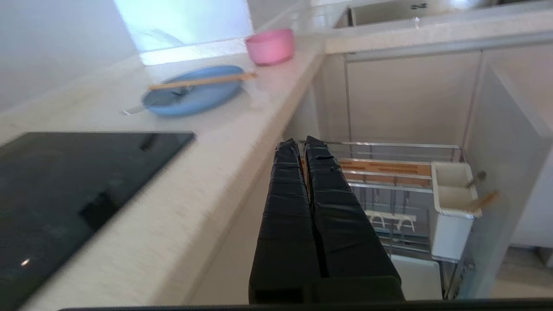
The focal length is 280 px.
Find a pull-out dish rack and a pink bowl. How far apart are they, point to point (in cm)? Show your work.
Pull-out dish rack: at (388, 146), depth ≈ 87.3 cm
Pink bowl: at (270, 45), depth ≈ 61.3 cm
Offset in the image plane ≈ 41.9 cm
Depth offset = 87.3 − 61.3 = 26.0 cm
Straight-line distance = √(offset in the image plane² + depth offset²) = √(41.9² + 26.0²) = 49.3 cm
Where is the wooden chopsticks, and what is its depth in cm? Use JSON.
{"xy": [202, 81], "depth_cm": 53.7}
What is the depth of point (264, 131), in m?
0.393
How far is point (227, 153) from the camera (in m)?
0.365
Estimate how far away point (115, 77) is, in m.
0.856
